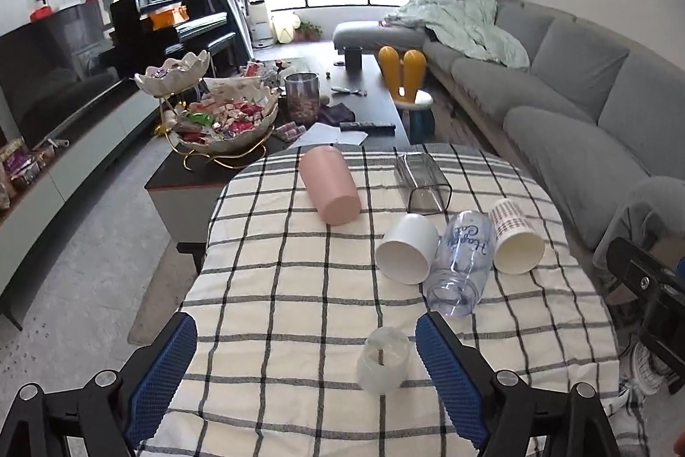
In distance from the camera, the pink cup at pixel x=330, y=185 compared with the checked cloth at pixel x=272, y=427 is farther.
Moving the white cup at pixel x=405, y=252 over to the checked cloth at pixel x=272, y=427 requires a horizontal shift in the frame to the left.
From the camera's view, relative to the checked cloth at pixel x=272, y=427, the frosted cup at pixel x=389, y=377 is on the right.
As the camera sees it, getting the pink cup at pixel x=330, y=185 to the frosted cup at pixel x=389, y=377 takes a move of 4.4 centimetres to the right, 19.8 centimetres down and 15.6 centimetres back.
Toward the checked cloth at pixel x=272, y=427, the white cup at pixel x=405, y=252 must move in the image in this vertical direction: down.
